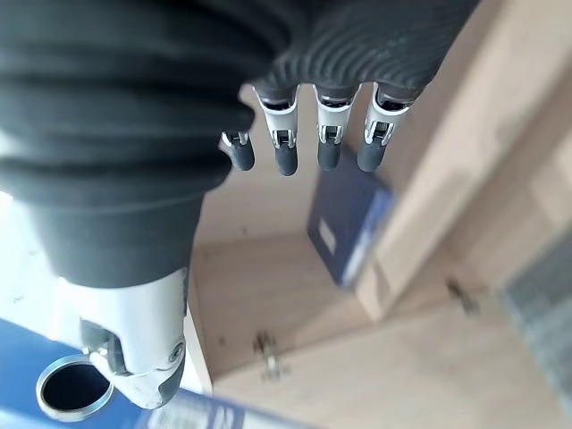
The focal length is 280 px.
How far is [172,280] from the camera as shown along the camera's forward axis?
6.5cm

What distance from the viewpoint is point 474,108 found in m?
0.386

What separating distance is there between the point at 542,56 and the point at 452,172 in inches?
6.41

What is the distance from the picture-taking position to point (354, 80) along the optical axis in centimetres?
8.1

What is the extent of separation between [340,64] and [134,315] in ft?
0.258

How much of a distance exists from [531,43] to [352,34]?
41.4cm

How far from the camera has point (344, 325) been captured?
2.060ft

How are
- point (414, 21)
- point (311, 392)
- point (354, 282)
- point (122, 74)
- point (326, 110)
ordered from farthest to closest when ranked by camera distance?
point (354, 282), point (311, 392), point (326, 110), point (414, 21), point (122, 74)

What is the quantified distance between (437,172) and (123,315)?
1.623 ft

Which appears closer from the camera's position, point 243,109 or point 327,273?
point 243,109

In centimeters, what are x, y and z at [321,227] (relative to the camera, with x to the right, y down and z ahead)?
(12.9, -0.5, 73.9)

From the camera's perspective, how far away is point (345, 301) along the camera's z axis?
2.204ft

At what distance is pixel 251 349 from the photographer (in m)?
0.564

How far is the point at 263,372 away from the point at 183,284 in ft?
1.776

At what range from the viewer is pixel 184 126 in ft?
0.167

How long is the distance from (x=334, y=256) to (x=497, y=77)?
1.476 ft

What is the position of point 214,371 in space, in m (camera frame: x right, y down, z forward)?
(-0.107, 0.266, 0.528)

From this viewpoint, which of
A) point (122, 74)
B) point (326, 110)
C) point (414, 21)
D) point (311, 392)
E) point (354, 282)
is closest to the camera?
point (122, 74)

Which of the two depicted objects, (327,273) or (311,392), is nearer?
(311,392)

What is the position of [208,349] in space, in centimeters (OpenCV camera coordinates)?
(-12.4, 23.4, 54.8)

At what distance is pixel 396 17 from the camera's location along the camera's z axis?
0.061 m

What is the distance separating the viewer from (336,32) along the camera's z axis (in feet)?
0.204
